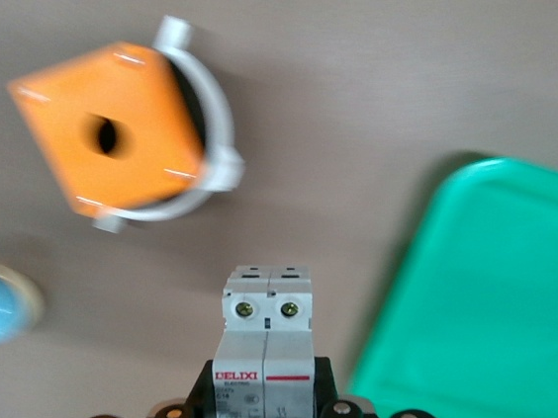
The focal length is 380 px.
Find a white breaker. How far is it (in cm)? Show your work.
Position in the image: (264, 356)
Edge pixels: (213, 364), (314, 364)
Size in pixels = 314 - 213 = 101 px
Physical size ≈ 3.5 cm
Distance = focal length * physical size / size in pixels = 380 * 3.5 / 101 = 13.2 cm
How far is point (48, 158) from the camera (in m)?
0.279
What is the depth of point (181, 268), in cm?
30.9
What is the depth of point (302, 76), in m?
0.254
